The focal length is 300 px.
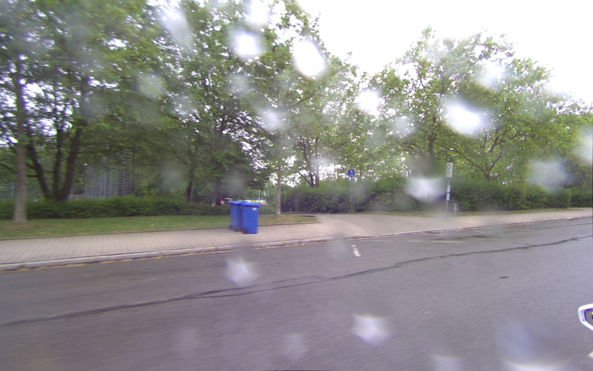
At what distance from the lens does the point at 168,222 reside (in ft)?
38.1

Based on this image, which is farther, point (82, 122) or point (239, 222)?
point (82, 122)

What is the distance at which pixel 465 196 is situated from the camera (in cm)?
2330

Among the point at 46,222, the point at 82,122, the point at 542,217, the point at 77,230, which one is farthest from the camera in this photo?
the point at 542,217

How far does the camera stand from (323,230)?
445 inches

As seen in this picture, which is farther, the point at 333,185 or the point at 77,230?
the point at 333,185

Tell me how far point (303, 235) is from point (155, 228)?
5134 millimetres

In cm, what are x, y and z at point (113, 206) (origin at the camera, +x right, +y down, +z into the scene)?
(-835, 83, 1372)

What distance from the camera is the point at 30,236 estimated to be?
28.9 feet

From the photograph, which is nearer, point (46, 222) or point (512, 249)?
point (512, 249)

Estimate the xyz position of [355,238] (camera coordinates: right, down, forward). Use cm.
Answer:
(201, 172, 1080)

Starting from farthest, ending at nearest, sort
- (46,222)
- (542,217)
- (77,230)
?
(542,217), (46,222), (77,230)

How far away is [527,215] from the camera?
1983 cm

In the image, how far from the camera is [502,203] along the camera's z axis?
25613 mm

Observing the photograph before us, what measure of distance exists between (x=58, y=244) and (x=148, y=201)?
268 inches

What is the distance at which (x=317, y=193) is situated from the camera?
2384 cm

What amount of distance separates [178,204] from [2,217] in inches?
250

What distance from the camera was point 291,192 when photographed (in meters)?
27.5

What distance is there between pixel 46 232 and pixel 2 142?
6205 mm

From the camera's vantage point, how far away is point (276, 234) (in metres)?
10.3

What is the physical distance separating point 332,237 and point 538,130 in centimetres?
2057

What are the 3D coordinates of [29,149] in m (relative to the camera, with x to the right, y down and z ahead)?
(-10.85, -1.48, 12.25)

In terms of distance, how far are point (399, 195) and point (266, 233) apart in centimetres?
1350
